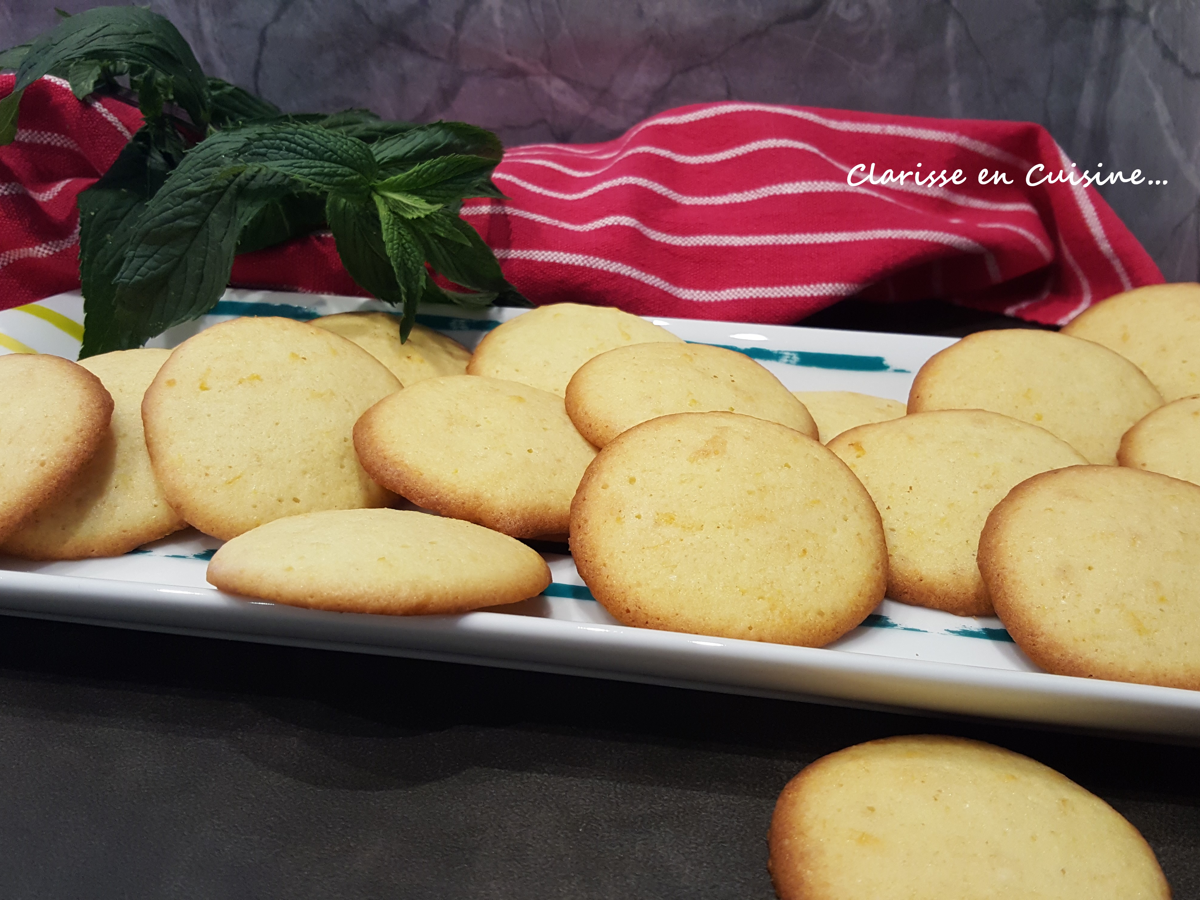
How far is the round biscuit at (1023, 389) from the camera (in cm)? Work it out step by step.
Edges: (930, 357), (1145, 414)
Physical span ≈ 5.3 cm
Span in the image = sqrt((1145 - 930)^2 + (414 - 357)^2) = 222 px
Focal length ≈ 1610 px
Depth = focal length * physical span / span in the image = 1610 * 5.3 / 222 = 38.4 cm
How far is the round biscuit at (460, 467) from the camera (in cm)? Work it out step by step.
Edges: (359, 417), (579, 484)
Physical span ≈ 4.8 cm
Span in the image = sqrt((579 - 359)^2 + (484 - 417)^2) = 230 px
Depth = focal length * physical span / span in the image = 1610 * 4.8 / 230 = 33.6 cm
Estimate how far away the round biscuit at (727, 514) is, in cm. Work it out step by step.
Edges: (568, 532), (884, 532)
Physical span ≈ 6.2 cm
Span in the image = 884 - 568 = 316 px
Depth = focal length * physical span / span in the image = 1610 * 6.2 / 316 = 31.6 cm
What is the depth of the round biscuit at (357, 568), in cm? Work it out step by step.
Edges: (208, 565), (547, 565)
Physical span ≈ 6.2 cm
Span in the image = 547 - 208 = 339 px
Depth = focal length * physical span / span in the image = 1610 * 6.2 / 339 = 29.4 cm
